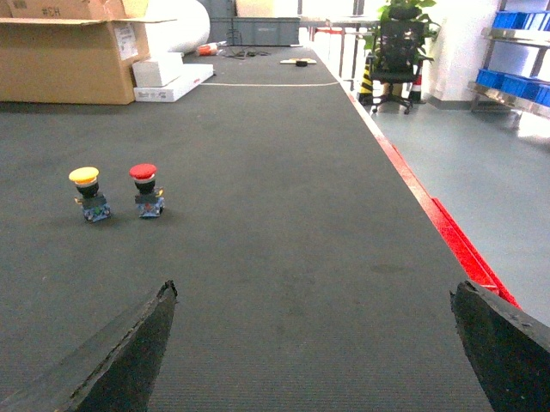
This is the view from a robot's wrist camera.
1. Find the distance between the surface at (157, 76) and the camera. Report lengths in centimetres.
Estimated at 115.2 centimetres.
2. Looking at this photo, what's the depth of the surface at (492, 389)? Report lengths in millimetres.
I'd say 86 millimetres.
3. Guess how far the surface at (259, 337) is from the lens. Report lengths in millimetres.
349 millimetres or so.
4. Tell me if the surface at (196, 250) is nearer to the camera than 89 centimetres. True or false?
True.
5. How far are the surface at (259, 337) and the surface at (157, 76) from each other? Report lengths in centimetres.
Just about 106.6 centimetres.
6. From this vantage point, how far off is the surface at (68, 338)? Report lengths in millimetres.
The surface at (68, 338) sits about 346 millimetres away.
